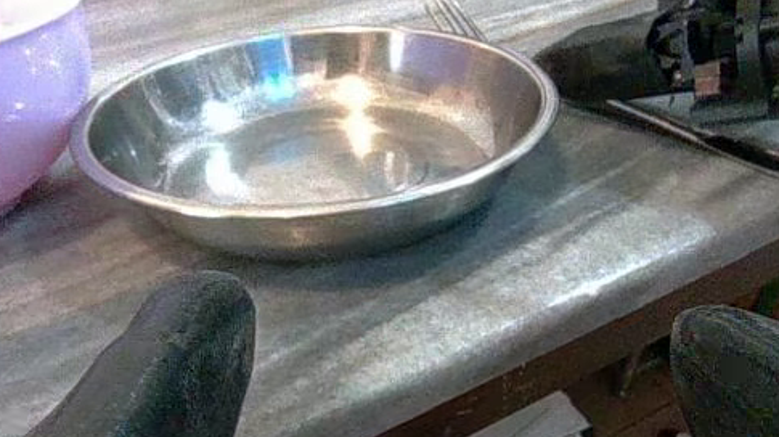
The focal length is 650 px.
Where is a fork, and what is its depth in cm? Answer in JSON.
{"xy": [774, 163], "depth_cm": 22.9}
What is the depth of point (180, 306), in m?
0.084
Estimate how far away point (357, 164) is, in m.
0.239
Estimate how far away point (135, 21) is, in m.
0.406
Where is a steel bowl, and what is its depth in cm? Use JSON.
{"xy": [333, 142], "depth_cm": 24.8}
